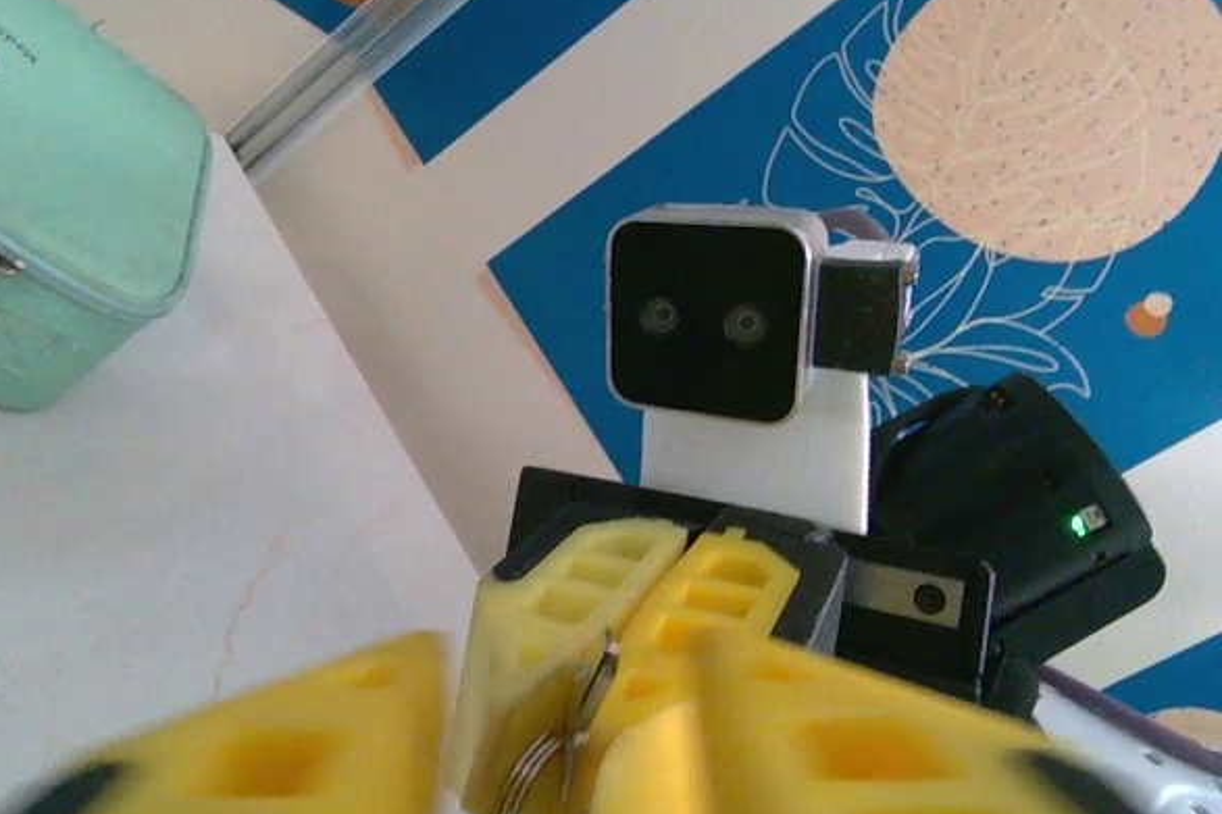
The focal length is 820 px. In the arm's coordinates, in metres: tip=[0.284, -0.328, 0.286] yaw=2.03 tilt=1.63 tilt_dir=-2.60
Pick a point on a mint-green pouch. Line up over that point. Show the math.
Mint-green pouch: at (36, 161)
Going straight down, the gripper lands: below the image
Gap right in the image ≈ -0.169 m
Gap up in the image ≈ 0.290 m
Image right, in the arm's axes = (cos(yaw), sin(yaw)) = (cos(2.03), sin(2.03)) = (-0.443, 0.896)
Image up, in the arm's axes = (-sin(yaw), cos(yaw)) = (-0.896, -0.443)
Move = gap right * image right + gap up * image up = -0.169 * (-0.443, 0.896) + 0.290 * (-0.896, -0.443) = (-0.185, -0.280) m
Target = tip + move = (0.284, -0.328) + (-0.185, -0.280) = (0.099, -0.608) m
Length of the move = sqrt((-0.185)^2 + (-0.280)^2) = 0.336 m
Lined up before the move (within 0.02 m)? 0.336 >= 0.02, so no
